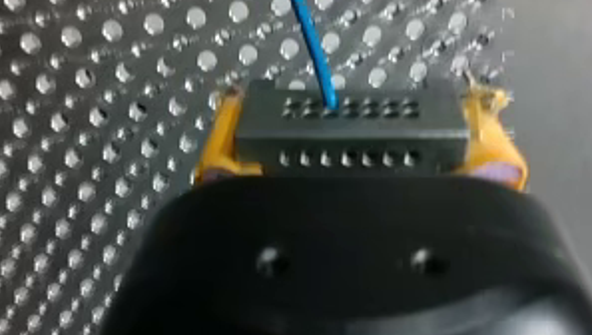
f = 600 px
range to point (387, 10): 27.9 centimeters
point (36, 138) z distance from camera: 31.5 centimeters
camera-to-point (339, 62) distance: 29.0 centimeters
